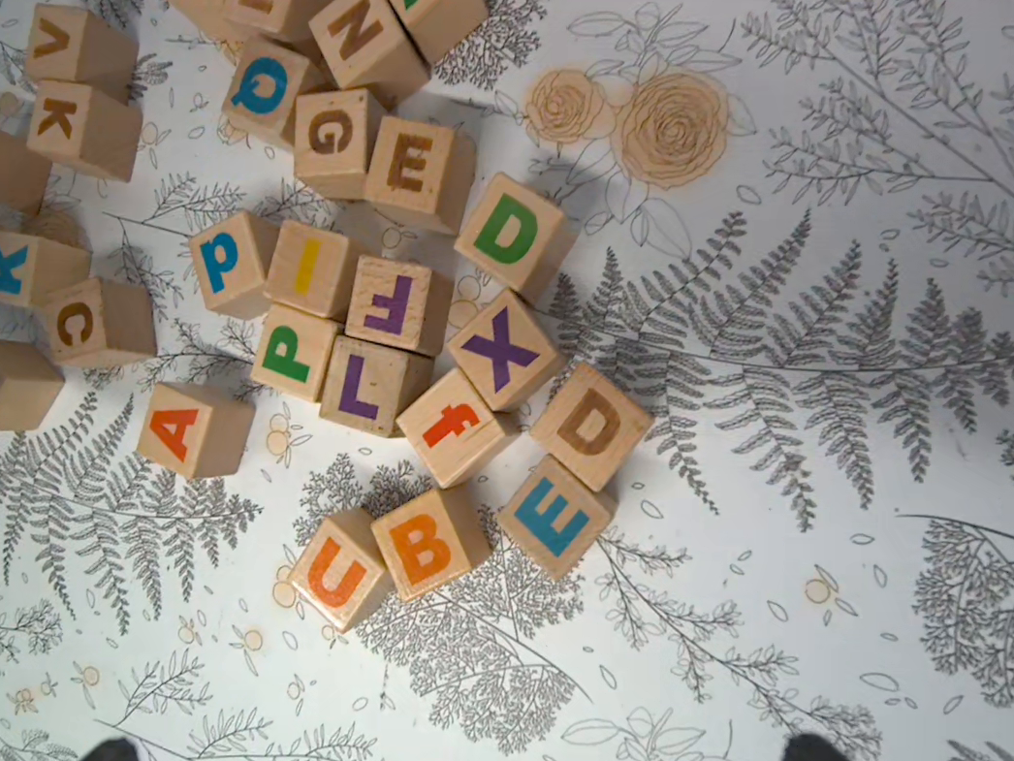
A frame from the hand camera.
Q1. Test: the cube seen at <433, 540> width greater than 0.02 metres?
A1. yes

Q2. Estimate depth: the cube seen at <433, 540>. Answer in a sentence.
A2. Its depth is about 0.227 metres.

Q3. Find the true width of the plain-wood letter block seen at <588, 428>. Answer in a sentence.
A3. I'd estimate 0.029 metres.

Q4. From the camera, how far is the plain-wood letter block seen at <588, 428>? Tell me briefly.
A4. Maybe 0.213 metres.

